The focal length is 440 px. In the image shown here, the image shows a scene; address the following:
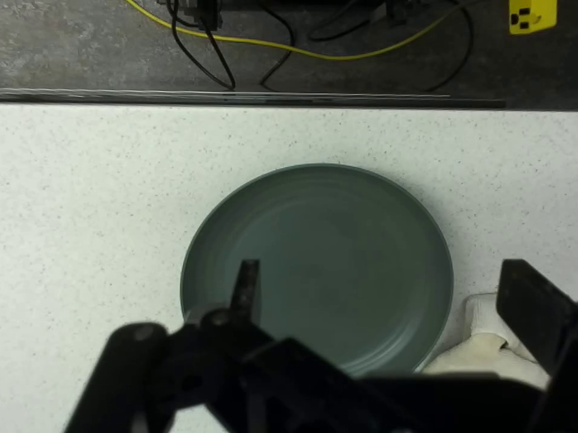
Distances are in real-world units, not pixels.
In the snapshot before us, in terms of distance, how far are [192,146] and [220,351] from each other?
0.318 m

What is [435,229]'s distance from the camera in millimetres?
401

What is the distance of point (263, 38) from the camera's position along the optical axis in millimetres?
1176

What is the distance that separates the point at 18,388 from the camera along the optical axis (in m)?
0.477

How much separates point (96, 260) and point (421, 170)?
1.061 ft

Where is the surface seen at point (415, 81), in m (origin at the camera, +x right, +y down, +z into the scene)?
(0.349, -0.373, 1.215)

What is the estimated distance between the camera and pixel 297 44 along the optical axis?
1.181 m

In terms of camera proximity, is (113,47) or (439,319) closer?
(439,319)

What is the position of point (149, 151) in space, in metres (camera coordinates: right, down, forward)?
(-0.126, -0.059, 0.401)

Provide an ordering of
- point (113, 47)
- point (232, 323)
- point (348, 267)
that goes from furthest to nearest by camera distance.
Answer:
point (113, 47), point (348, 267), point (232, 323)

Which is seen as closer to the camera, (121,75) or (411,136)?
(411,136)

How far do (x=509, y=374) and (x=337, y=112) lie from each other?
293 mm

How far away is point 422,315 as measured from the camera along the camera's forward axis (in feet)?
1.444

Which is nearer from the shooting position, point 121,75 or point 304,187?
point 304,187

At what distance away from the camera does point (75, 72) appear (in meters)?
1.197

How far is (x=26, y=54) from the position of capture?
118.2 cm

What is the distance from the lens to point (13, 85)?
47.44 inches

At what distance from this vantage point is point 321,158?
0.404 m

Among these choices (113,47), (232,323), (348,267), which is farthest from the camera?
(113,47)

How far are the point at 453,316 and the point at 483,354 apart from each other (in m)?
0.052

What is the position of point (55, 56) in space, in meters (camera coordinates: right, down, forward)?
(-0.623, -0.429, 1.185)

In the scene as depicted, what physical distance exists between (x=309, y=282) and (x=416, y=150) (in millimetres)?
162

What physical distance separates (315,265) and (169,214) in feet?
0.489
